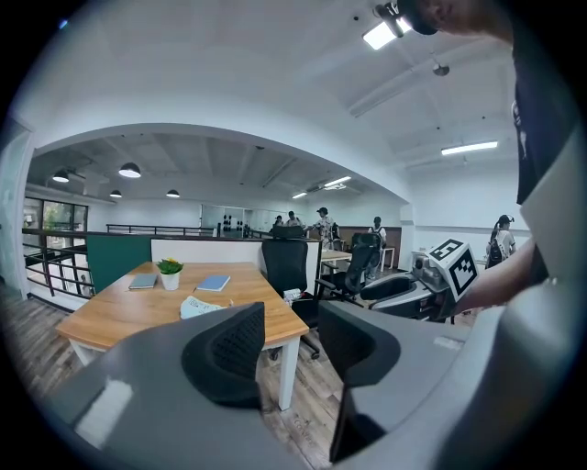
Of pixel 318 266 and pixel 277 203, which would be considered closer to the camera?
pixel 318 266

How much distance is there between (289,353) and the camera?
45.2cm

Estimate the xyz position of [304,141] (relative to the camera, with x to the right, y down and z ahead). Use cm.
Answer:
(14.3, -121.0, 165.1)

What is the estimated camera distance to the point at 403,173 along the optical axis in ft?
10.033

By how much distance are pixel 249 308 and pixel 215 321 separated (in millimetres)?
30

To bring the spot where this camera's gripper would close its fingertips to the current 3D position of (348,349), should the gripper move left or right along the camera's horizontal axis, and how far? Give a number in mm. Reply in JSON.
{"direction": "right", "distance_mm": 22}

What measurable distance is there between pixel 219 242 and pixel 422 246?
475.7 centimetres

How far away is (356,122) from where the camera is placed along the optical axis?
7.010 ft

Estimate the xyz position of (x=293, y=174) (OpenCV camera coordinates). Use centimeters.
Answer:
(-0.9, -211.1, 484.1)

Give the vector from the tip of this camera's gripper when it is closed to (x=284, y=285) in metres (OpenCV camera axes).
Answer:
(-0.092, 0.469, 1.211)

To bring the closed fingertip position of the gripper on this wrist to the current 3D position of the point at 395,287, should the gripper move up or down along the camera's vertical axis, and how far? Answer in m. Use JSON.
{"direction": "down", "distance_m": 0.054}

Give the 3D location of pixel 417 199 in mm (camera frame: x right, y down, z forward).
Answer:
(3535, -933, 3094)

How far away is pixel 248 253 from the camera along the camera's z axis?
4.325ft

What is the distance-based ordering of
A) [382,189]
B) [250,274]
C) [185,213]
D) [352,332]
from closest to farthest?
[352,332] → [250,274] → [382,189] → [185,213]

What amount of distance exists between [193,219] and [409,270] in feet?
25.914

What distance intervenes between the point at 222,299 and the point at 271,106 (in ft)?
7.055

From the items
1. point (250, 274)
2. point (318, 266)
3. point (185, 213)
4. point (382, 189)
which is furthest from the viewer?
point (185, 213)

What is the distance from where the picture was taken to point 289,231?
1425 mm

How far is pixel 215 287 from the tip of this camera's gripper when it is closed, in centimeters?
77.5

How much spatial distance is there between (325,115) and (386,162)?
183.9 centimetres

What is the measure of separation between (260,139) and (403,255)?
4630 mm

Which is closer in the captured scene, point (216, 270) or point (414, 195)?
point (216, 270)

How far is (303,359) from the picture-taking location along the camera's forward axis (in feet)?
3.159

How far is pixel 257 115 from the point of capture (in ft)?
4.415

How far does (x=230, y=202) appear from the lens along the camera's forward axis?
210.20 inches

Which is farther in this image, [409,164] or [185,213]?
[185,213]

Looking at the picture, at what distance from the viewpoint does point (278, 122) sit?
4.835ft
